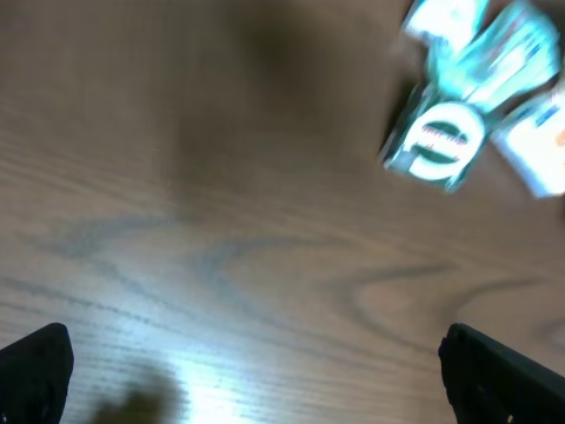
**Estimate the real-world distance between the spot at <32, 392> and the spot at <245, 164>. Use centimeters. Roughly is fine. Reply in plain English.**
In the real scene, the spot at <32, 392> and the spot at <245, 164> are separated by 23 centimeters, point to point.

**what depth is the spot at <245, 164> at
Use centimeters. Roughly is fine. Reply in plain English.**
The estimated depth of the spot at <245, 164> from the camera is 30 centimeters.

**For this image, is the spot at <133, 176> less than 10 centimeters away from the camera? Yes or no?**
No.

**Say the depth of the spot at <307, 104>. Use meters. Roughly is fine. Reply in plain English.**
Along the camera's viewing axis, the spot at <307, 104> is 0.31 meters out.

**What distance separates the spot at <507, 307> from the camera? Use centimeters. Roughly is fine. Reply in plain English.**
From the viewpoint of this photo, the spot at <507, 307> is 34 centimeters away.

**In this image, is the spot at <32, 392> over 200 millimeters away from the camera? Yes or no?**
No.

